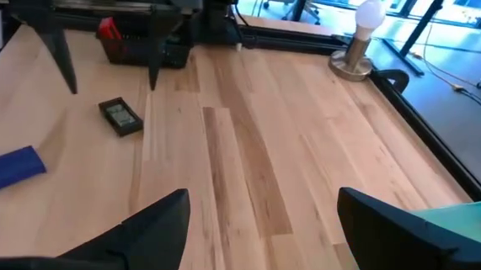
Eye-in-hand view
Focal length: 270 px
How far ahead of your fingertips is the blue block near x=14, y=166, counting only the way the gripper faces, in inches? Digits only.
6.7
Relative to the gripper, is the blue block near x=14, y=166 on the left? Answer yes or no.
yes
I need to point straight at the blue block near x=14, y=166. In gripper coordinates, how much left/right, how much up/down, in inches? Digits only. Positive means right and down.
-10.2, 2.5
